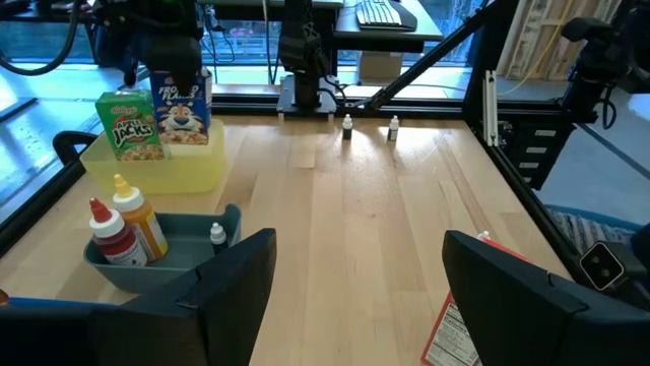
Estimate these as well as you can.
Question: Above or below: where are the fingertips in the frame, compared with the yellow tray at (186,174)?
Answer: Below

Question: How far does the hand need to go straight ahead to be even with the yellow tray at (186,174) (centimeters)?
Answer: About 37.2 centimeters

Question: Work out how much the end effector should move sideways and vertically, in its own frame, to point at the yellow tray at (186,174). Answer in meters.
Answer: Left by 0.225 meters, then down by 0.096 meters

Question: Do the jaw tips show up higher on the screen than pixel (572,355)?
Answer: Yes

